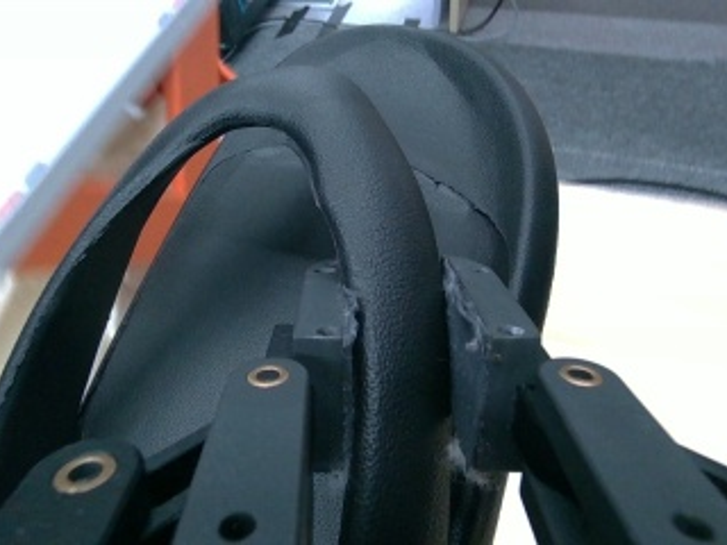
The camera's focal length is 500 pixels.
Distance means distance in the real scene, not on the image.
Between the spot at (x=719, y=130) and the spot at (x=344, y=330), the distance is 1393 mm.
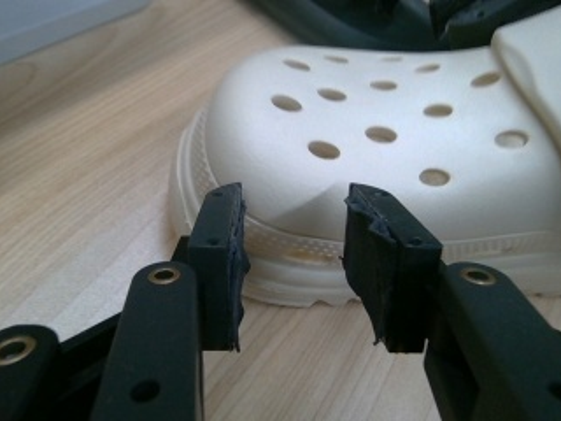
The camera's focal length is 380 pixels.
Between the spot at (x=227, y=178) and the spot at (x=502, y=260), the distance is 111 mm.
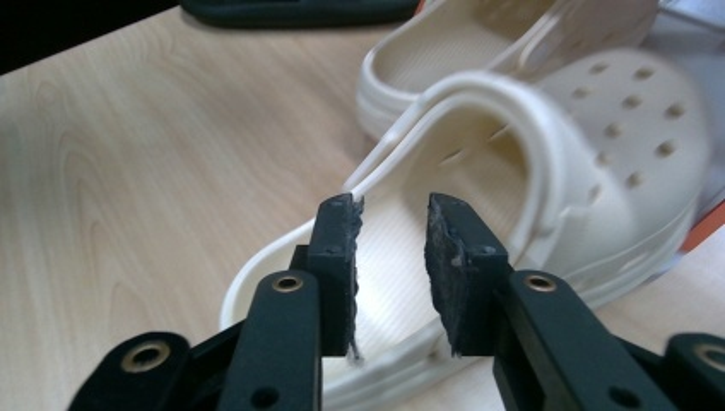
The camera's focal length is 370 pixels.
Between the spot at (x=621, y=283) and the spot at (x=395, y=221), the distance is 119 mm.
